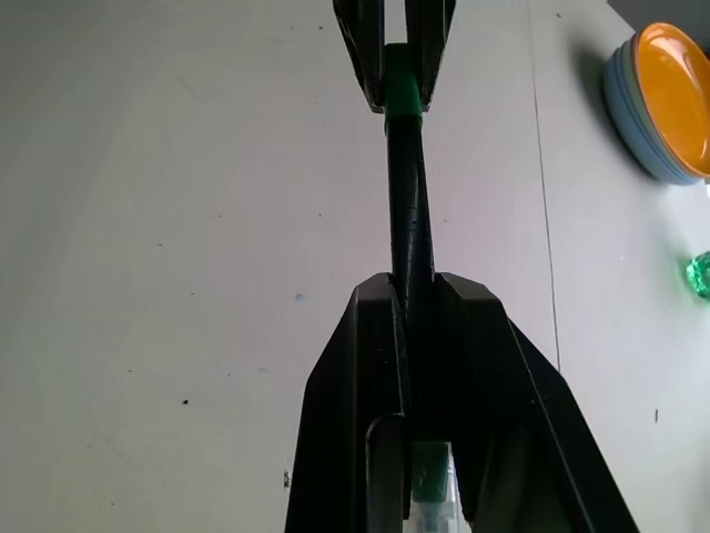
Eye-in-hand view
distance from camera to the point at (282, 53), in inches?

Maybe 10.6 inches.

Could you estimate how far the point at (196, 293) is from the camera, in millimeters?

Close to 188 millimeters.

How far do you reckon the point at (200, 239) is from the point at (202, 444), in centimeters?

About 8.7 centimeters apart.

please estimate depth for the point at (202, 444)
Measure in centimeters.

16.8 centimeters from the camera.

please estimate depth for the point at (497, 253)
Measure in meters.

The camera is 0.311 meters from the point at (497, 253).

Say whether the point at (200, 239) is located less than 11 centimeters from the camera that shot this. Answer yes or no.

no

